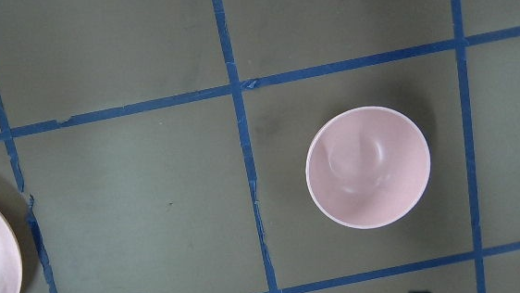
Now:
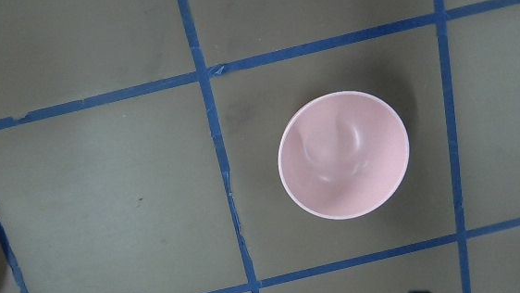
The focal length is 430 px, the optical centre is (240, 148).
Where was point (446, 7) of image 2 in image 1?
[465, 34]
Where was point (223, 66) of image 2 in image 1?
[255, 80]
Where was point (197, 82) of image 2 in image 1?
[230, 95]
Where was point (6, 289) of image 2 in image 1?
[36, 287]
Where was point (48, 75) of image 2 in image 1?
[93, 82]
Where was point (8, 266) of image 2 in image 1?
[40, 264]
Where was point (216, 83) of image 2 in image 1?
[248, 97]
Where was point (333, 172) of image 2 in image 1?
[355, 186]
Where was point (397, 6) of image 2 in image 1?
[420, 31]
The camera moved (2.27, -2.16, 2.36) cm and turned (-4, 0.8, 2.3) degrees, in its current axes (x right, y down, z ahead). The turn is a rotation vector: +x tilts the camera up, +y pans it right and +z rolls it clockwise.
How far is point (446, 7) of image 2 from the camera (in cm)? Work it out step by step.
Match in image 1: (465, 34)
Lens distortion: small
Corrected for the turn = (465, 34) rotated by (4, -0.8, -2.3) degrees = (457, -7)
Shift in y = -7 - 7 = -14 px
Pixels from centre = -7 - 148 = -155 px
Depth = (focal length * move down - pixels from centre * move ahead) / shift = (430 * (-2.16) - (-155) * 2.36) / (-14) = (-928.8 - (-365.8)) / (-14) = -563 / (-14) = 40.2 cm
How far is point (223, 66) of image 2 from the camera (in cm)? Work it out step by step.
Match in image 1: (255, 80)
Lens distortion: small
Corrected for the turn = (255, 80) rotated by (4, -0.8, -2.3) degrees = (246, 48)
Shift in x = 246 - 223 = 23 px
Pixels from centre = 246 - 240 = 6 px
Depth = (focal length * move right - pixels from centre * move ahead) / shift = (430 * 2.27 - 6 * 2.36) / 23 = (976.1 - 14.16) / 23 = 961.94 / 23 = 41.8 cm
